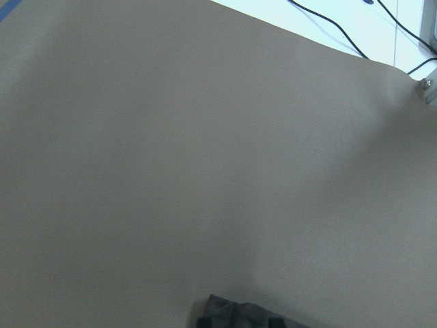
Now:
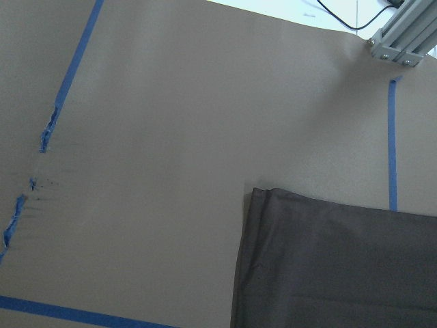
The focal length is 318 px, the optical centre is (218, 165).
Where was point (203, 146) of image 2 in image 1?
[140, 201]
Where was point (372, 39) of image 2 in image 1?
[427, 80]
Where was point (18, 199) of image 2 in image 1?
out of view
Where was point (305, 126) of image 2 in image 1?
[318, 191]
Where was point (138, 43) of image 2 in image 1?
[81, 32]
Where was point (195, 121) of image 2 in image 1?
[137, 157]
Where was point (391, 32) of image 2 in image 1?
out of view
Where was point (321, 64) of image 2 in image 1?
[350, 102]
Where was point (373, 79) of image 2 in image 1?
[427, 135]
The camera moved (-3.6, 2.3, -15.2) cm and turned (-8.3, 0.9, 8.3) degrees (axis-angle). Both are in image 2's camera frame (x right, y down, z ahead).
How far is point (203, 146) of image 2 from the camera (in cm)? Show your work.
In image 1: (140, 201)
Lens distortion: small
Corrected for the turn = (140, 201) rotated by (8.3, -0.9, -8.3) degrees = (138, 166)
Parallax in x = 138 - 203 = -65 px
Pixels from centre = 138 - 218 = -80 px
Depth = (focal length * move right - pixels from centre * move ahead) / parallax = (318 * (-3.6) - (-80) * (-15.2)) / (-65) = (-1144.8 - 1216) / (-65) = -2360.8 / (-65) = 36.3 cm
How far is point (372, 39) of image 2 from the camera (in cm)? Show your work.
In image 1: (427, 80)
Lens distortion: small
Corrected for the turn = (427, 80) rotated by (8.3, -0.9, -8.3) degrees = (413, -2)
Parallax in x = 413 - 372 = 41 px
Pixels from centre = 413 - 218 = 195 px
Depth = (focal length * move right - pixels from centre * move ahead) / parallax = (318 * (-3.6) - 195 * (-15.2)) / 41 = (-1144.8 - (-2964)) / 41 = 1819.2 / 41 = 44.4 cm
